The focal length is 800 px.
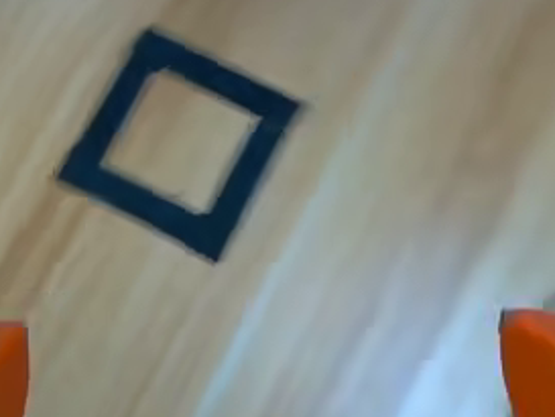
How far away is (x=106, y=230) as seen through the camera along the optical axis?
1.400 ft

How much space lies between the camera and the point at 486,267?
42.5cm

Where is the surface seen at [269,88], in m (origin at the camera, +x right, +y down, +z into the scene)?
(-0.005, -0.065, 0.451)

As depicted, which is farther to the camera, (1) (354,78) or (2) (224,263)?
(1) (354,78)

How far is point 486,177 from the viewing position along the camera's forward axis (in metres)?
0.439

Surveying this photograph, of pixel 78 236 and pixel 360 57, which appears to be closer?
pixel 78 236

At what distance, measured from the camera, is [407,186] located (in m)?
0.437

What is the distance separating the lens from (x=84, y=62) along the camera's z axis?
0.453 m

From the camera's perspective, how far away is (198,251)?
0.425 m

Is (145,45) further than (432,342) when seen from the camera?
Yes

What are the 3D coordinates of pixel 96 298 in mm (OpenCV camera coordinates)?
(-96, 48, 417)

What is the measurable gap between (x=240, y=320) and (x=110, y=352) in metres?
0.070

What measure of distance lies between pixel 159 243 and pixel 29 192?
78mm

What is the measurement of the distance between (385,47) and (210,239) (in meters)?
0.144

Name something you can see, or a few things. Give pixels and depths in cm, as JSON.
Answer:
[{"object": "tape square", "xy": [179, 143], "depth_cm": 44.1}]

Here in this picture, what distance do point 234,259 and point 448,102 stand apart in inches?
5.67

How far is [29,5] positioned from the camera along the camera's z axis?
1.516ft

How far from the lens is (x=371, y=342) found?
413 mm
